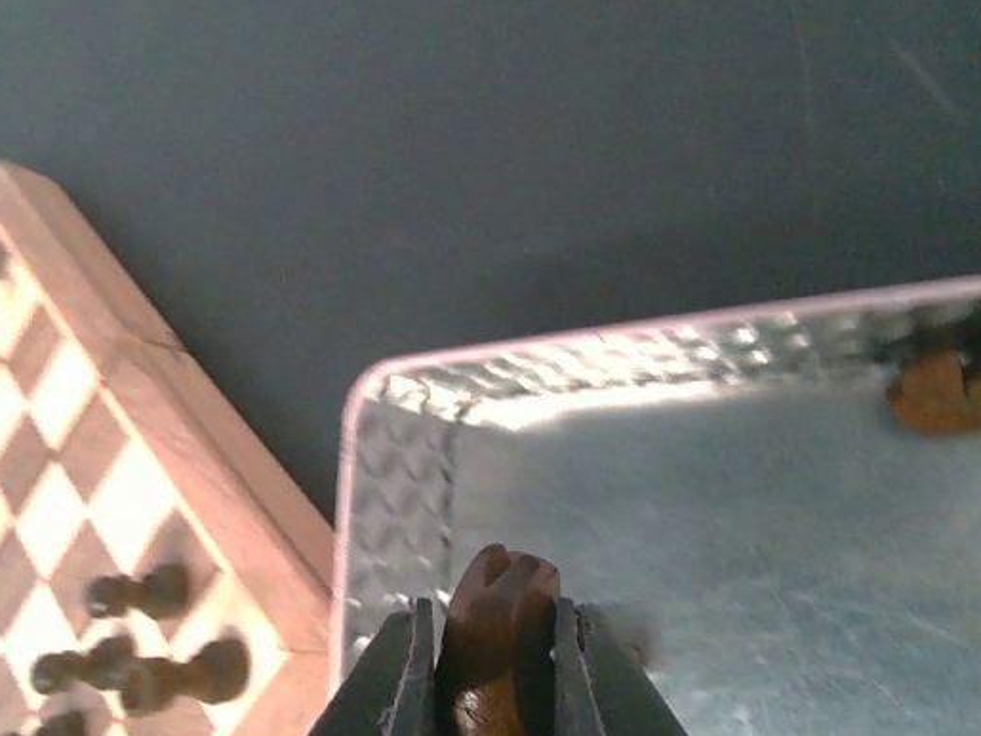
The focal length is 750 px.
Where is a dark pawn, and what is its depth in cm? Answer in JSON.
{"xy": [214, 675], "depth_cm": 19.5}
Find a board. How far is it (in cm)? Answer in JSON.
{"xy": [90, 456], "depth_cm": 25.0}
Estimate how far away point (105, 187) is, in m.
0.317
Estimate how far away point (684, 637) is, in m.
0.168
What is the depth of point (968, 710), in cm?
14.0
